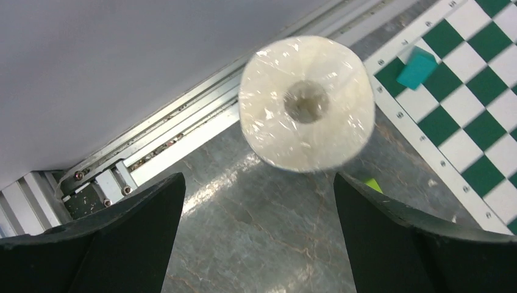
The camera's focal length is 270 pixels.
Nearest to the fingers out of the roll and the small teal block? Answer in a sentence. Weighing the roll against the small teal block, the one closer to the hand is the roll.
